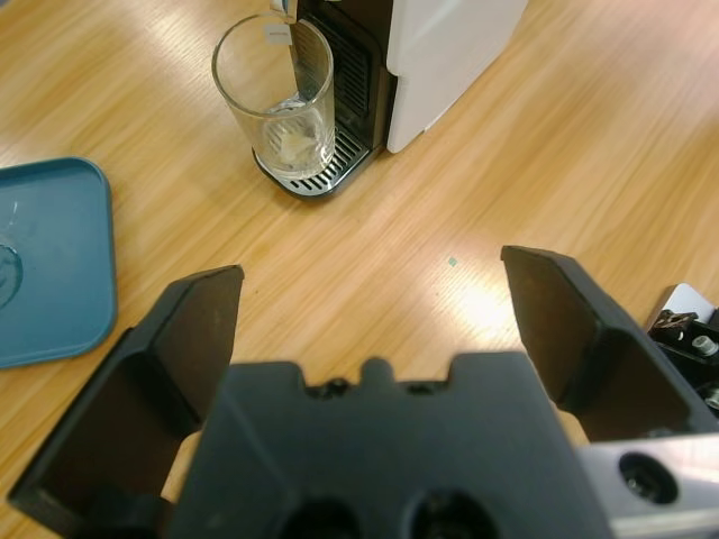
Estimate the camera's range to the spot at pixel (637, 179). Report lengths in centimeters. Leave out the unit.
32.6
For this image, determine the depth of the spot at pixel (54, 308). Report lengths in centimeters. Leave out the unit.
26.6
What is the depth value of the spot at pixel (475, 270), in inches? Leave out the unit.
11.8
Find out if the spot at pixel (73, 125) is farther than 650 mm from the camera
Nope.
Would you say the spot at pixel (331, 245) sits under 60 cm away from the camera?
Yep.
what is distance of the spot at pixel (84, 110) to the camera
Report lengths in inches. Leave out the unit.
11.8
